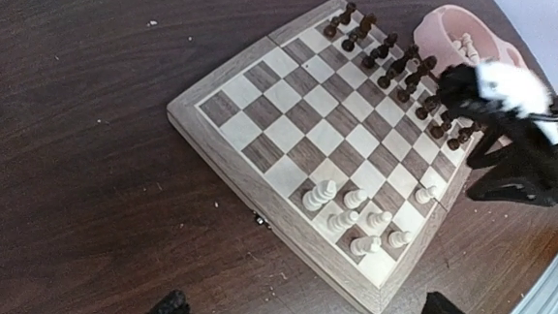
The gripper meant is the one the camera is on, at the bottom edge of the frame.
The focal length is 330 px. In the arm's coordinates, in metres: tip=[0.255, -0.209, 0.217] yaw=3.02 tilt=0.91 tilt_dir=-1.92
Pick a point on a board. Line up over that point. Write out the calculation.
Board: at (291, 116)
Spot straight below the gripper: (242, 297)
Gap right in the picture ≈ 0.033 m
Gap up in the picture ≈ 0.175 m
Picture right, in the arm's axes = (cos(yaw), sin(yaw)) = (cos(3.02), sin(3.02)) = (-0.993, 0.121)
Picture up, in the arm's axes = (-sin(yaw), cos(yaw)) = (-0.121, -0.993)
Move = gap right * picture right + gap up * picture up = 0.033 * (-0.993, 0.121) + 0.175 * (-0.121, -0.993) = (-0.054, -0.170) m
Target = tip + move = (0.255, -0.209) + (-0.054, -0.170) = (0.201, -0.379) m
Length of the move = sqrt((-0.054)^2 + (-0.170)^2) = 0.178 m
Lined up already (within 0.02 m)? 0.178 >= 0.02, so no
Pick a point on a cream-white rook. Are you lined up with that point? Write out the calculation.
Cream-white rook: at (340, 221)
Spot straight below the gripper: (242, 297)
Gap right in the picture ≈ 0.076 m
Gap up in the picture ≈ 0.068 m
Picture right, in the arm's axes = (cos(yaw), sin(yaw)) = (cos(3.02), sin(3.02)) = (-0.993, 0.121)
Picture up, in the arm's axes = (-sin(yaw), cos(yaw)) = (-0.121, -0.993)
Move = gap right * picture right + gap up * picture up = 0.076 * (-0.993, 0.121) + 0.068 * (-0.121, -0.993) = (-0.084, -0.058) m
Target = tip + move = (0.255, -0.209) + (-0.084, -0.058) = (0.171, -0.267) m
Length of the move = sqrt((-0.084)^2 + (-0.058)^2) = 0.102 m
Lined up (within 0.02 m)? 0.102 >= 0.02, so no
